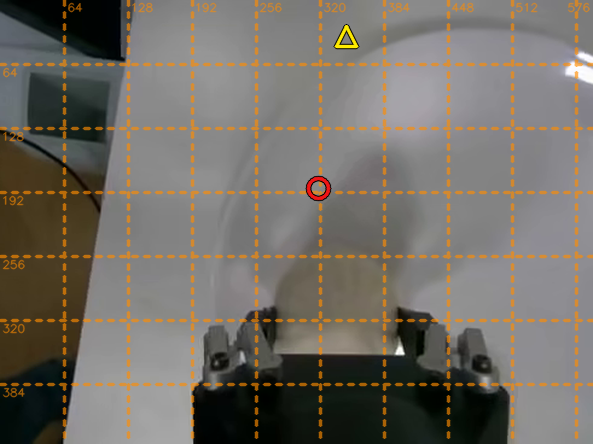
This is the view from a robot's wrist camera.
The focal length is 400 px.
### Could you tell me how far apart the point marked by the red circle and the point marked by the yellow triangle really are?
10.5 cm

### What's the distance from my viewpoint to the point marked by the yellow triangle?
26.3 cm

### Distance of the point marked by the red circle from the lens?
25.3 cm

